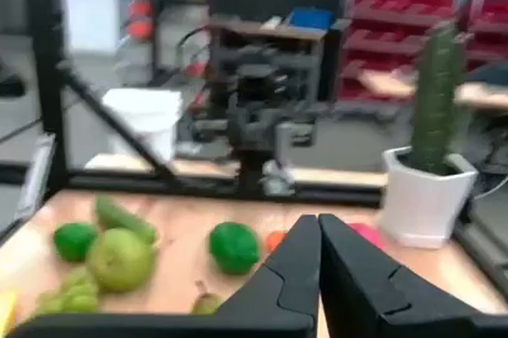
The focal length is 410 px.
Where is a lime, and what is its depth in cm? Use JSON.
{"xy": [76, 235], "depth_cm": 55.0}
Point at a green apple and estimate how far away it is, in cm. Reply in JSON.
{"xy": [120, 258], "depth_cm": 48.8}
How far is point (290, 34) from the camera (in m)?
4.278
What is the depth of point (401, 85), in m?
2.718
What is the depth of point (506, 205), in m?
2.936
